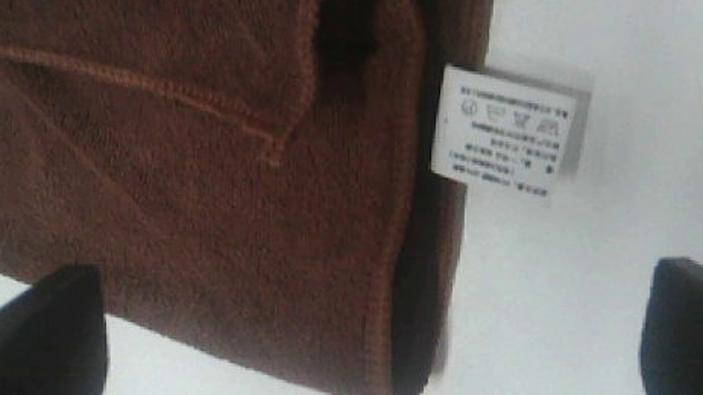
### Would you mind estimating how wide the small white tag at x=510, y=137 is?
29 millimetres, roughly.

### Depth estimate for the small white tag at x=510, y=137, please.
I'd estimate 172 millimetres.

